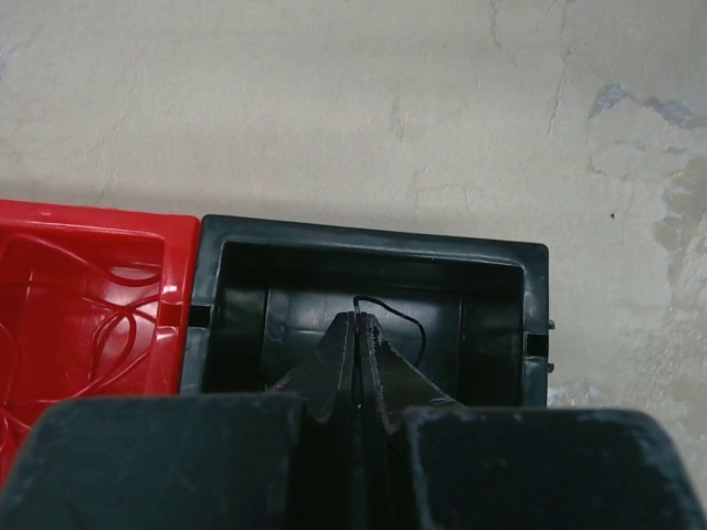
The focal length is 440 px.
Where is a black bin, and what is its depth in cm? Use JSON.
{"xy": [244, 278], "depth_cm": 16.7}
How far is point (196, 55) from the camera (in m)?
0.243
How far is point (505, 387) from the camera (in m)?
0.152
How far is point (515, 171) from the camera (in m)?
0.236
